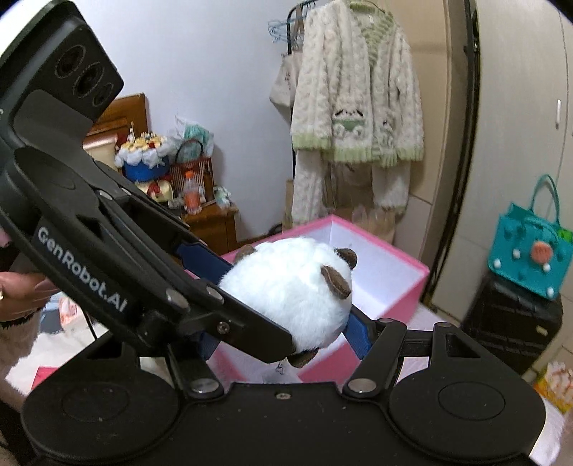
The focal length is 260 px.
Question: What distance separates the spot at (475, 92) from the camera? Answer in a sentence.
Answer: From where the picture was taken, the spot at (475, 92) is about 63.7 cm away.

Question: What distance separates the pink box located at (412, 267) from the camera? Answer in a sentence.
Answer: From where the picture was taken, the pink box located at (412, 267) is about 35.5 cm away.

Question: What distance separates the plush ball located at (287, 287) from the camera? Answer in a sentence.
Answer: From where the picture was taken, the plush ball located at (287, 287) is about 11.5 cm away.

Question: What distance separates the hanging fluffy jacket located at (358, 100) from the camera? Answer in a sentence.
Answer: From where the picture was taken, the hanging fluffy jacket located at (358, 100) is about 78.8 cm away.

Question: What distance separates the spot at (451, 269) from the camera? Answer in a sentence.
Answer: From where the picture was taken, the spot at (451, 269) is about 97.3 cm away.

